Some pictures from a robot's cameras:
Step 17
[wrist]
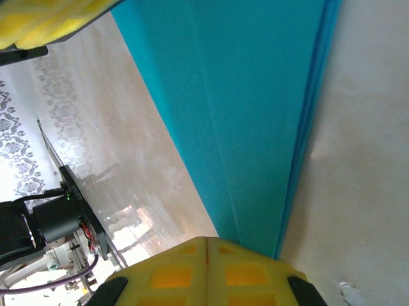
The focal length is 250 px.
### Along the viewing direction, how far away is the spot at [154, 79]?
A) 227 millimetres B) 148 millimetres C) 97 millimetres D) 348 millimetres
C) 97 millimetres

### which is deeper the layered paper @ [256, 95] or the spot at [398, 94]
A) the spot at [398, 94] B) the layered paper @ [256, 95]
B) the layered paper @ [256, 95]

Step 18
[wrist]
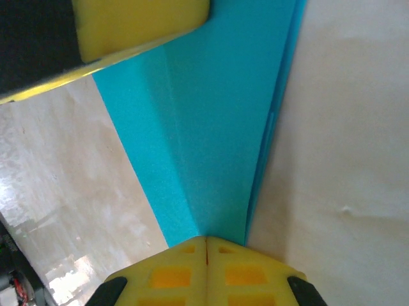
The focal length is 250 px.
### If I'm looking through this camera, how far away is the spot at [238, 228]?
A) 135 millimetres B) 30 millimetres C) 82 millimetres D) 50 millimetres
C) 82 millimetres

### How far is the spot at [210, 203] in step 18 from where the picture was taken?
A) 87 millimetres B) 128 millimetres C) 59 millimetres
A) 87 millimetres

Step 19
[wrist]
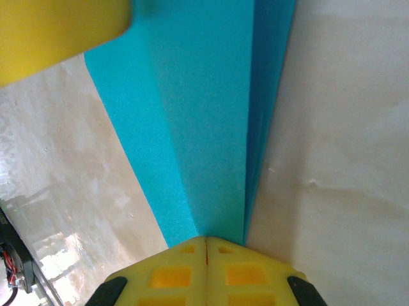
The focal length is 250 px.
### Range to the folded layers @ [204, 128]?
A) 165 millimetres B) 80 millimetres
B) 80 millimetres

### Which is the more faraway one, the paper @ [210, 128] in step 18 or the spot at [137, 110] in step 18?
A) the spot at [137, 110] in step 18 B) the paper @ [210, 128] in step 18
A) the spot at [137, 110] in step 18

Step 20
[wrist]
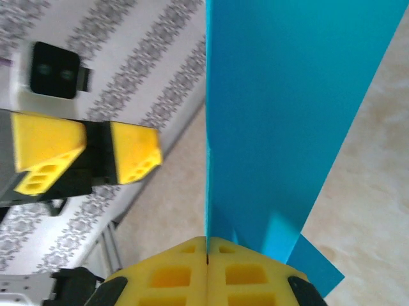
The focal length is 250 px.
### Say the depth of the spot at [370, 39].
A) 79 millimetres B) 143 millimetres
A) 79 millimetres

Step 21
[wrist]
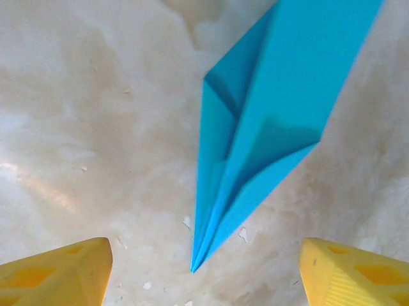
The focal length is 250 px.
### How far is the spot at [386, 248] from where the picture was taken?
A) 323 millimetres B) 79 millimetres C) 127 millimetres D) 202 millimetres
A) 323 millimetres

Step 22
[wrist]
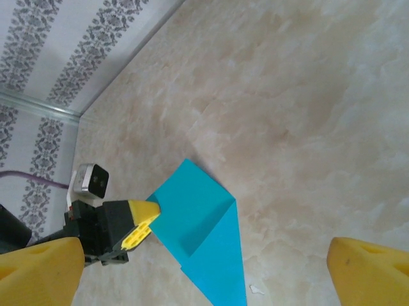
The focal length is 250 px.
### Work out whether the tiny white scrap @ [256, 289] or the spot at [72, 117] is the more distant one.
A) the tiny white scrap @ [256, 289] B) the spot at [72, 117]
B) the spot at [72, 117]

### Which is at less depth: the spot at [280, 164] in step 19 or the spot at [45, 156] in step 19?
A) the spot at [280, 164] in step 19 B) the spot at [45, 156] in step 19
A) the spot at [280, 164] in step 19

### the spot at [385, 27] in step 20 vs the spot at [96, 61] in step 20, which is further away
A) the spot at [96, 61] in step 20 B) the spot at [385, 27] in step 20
A) the spot at [96, 61] in step 20

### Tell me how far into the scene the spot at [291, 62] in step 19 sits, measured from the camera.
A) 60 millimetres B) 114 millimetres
A) 60 millimetres

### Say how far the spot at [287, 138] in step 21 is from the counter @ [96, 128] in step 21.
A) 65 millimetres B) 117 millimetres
B) 117 millimetres

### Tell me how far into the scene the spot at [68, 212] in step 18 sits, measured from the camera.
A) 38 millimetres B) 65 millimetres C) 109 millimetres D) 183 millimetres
D) 183 millimetres

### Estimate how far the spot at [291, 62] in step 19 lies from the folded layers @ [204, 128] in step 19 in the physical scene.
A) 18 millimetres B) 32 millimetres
B) 32 millimetres

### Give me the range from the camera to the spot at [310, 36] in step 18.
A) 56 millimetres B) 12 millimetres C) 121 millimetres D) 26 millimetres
A) 56 millimetres

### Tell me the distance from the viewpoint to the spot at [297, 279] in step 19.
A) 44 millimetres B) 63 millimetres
B) 63 millimetres

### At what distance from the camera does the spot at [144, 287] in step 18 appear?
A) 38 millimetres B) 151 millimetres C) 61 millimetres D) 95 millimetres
C) 61 millimetres

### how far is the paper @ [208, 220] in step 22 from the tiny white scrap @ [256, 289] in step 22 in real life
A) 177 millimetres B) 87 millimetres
B) 87 millimetres

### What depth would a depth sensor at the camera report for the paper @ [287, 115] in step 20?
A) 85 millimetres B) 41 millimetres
A) 85 millimetres

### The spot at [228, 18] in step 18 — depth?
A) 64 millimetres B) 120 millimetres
A) 64 millimetres

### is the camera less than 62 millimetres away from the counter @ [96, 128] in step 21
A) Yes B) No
B) No

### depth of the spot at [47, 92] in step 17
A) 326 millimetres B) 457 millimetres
A) 326 millimetres

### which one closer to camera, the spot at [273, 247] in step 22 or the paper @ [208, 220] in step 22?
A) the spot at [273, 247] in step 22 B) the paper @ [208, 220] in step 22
A) the spot at [273, 247] in step 22

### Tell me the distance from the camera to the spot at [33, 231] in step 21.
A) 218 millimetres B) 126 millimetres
B) 126 millimetres

